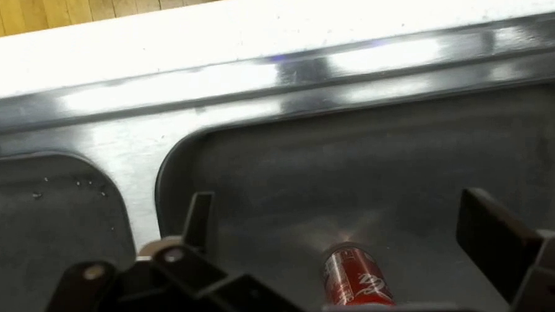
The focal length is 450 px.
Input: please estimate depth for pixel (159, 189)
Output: It's about 12.1 inches away.
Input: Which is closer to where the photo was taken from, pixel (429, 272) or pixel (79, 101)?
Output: Should be pixel (79, 101).
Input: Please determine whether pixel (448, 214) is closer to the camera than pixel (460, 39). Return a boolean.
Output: False
